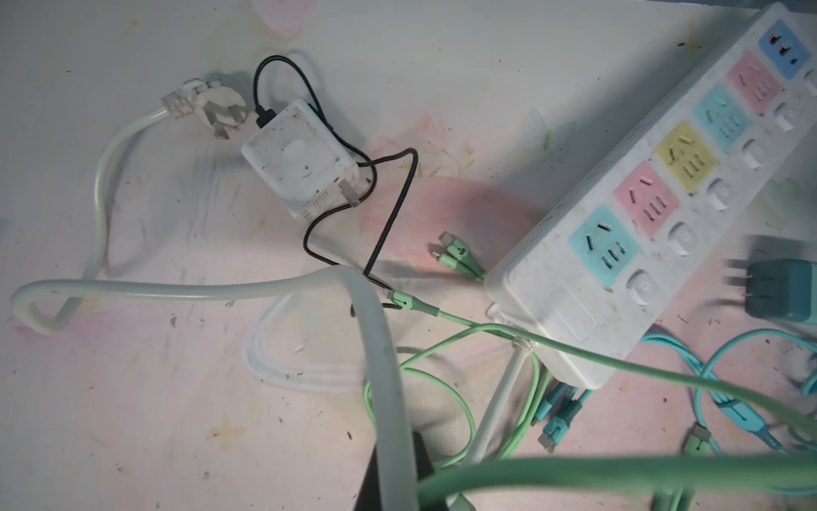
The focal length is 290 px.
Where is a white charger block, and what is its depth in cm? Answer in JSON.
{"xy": [296, 155], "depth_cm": 19.0}
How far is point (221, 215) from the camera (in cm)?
21.5
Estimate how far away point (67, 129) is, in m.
0.215
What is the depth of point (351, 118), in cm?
22.4
